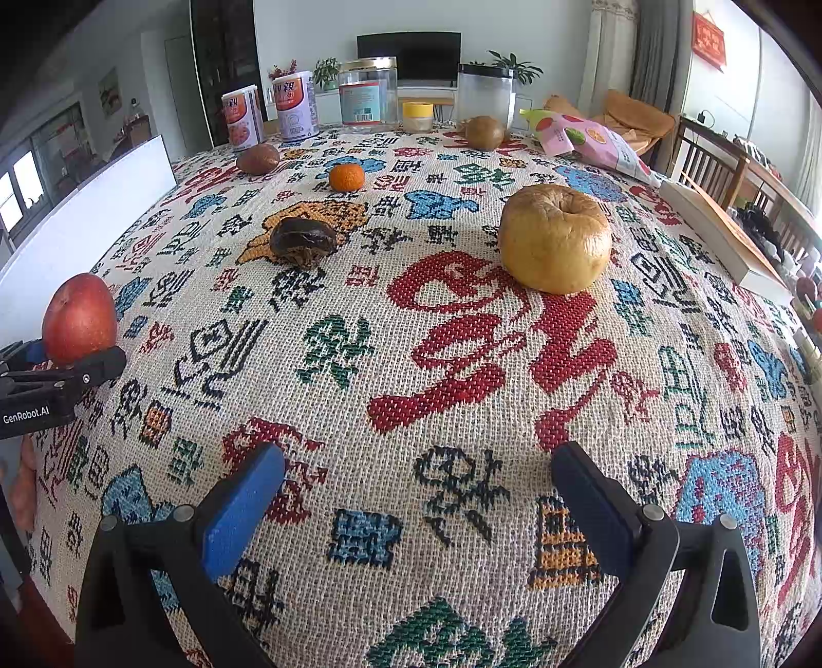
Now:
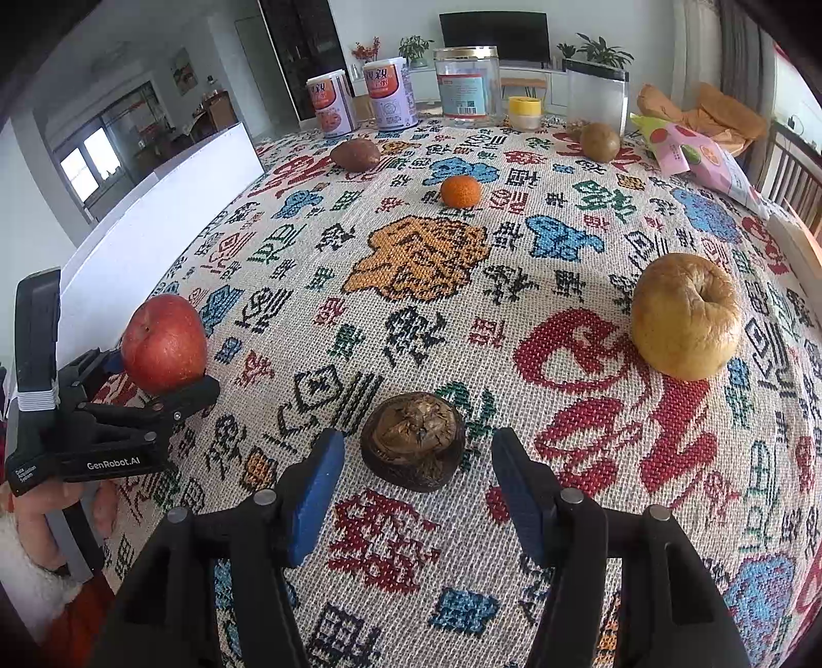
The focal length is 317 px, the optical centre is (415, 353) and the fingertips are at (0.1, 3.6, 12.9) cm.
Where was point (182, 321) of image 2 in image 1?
[95, 294]
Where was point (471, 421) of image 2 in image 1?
[347, 344]
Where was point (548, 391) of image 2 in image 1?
[422, 313]
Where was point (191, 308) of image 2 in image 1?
[105, 287]
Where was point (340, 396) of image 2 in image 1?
[230, 342]
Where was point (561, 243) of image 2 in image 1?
[437, 208]
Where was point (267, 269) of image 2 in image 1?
[174, 258]
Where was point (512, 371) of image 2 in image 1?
[386, 301]
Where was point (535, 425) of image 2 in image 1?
[410, 341]
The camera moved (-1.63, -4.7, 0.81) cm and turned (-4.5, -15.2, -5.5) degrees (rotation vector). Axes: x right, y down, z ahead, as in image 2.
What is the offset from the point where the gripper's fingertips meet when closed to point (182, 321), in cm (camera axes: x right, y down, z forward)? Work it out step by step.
Match in image 1: (95, 294)
Lens distortion: too large to triangulate
Depth ≈ 15.6 cm
Right of the camera ≈ -14.4 cm
Down from the camera ≈ -2.0 cm
From the fingertips = (right, down, depth) - fingertips = (-14.4, -2.0, 15.6) - (0.1, 3.6, 12.9) = (-14.5, -5.6, 2.7) cm
If I closed now, would that point be between the fingertips? no
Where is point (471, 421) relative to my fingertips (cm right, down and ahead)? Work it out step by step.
Match in image 1: (347, 344)
Lens distortion: small
Corrected for the turn = (347, 344) rotated by (4.5, 15.2, 5.5) degrees = (434, 317)
Disparity in y = 317 - 421 = -104 px
Pixels from centre = 317 - 353 = -36 px
Depth = (focal length × move down - pixels from centre × move ahead) / disparity = (317 × (-4.7) - (-36) × 0.81) / (-104) = (-1489.9 - (-29.16)) / (-104) = -1460.74 / (-104) = 14.0 cm
Right of the camera = (x - centre x) × depth / focal length = (471 - 415) × 14.0 / 317 = 2.5 cm
Down from the camera = (y - centre y) × depth / focal length = (421 - 353) × 14.0 / 317 = 3.0 cm
From the fingertips = (right, down, depth) - fingertips = (2.5, 3.0, 14.0) - (0.1, 3.6, 12.9) = (2.4, -0.6, 1.1) cm
If I closed now, would that point be between the fingertips? maybe
